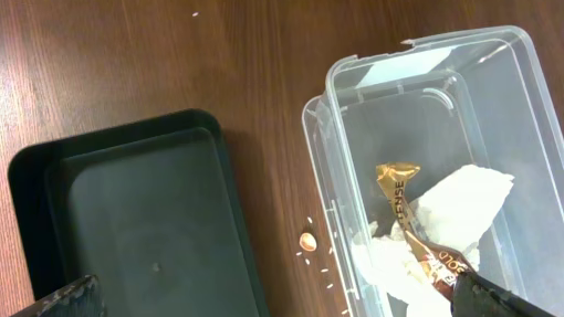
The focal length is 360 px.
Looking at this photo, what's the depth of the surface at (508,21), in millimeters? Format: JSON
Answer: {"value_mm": 434}
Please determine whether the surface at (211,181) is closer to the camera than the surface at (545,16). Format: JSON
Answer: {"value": true}
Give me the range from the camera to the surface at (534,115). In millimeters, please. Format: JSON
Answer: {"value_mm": 320}
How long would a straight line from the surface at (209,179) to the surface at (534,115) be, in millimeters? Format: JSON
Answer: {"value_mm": 309}
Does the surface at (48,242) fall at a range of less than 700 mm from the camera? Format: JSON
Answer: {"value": true}
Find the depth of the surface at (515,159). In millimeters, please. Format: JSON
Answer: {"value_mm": 354}
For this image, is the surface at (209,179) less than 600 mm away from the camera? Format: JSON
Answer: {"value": true}
